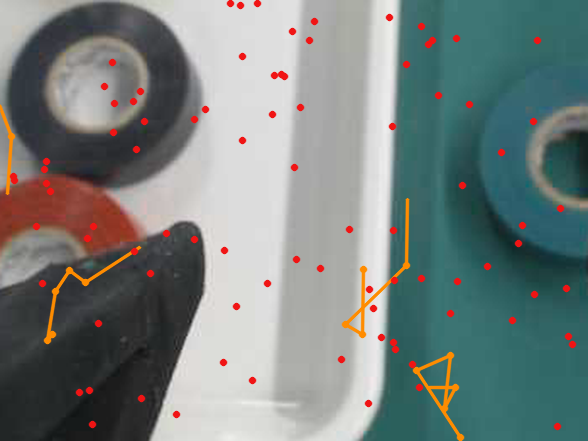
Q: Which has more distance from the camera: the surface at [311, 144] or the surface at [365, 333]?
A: the surface at [311, 144]
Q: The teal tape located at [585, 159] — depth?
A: 38.0 cm
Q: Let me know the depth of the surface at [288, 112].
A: 40.3 cm
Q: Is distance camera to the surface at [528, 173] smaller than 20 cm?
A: no
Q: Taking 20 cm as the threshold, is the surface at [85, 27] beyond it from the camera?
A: yes
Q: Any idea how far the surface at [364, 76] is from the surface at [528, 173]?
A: 6.5 cm
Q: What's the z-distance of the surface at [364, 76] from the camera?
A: 36.7 cm
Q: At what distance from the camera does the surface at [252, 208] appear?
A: 39.4 cm
